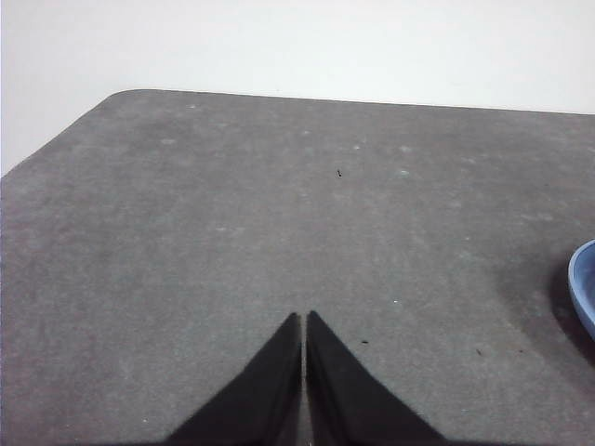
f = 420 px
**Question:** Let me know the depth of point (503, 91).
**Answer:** About 69.9cm from the camera.

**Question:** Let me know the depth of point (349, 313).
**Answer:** About 29.1cm from the camera.

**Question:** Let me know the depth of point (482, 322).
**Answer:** About 29.3cm from the camera.

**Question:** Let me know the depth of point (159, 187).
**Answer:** About 42.1cm from the camera.

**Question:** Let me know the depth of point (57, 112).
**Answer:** About 70.1cm from the camera.

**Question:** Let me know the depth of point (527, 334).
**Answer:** About 28.6cm from the camera.

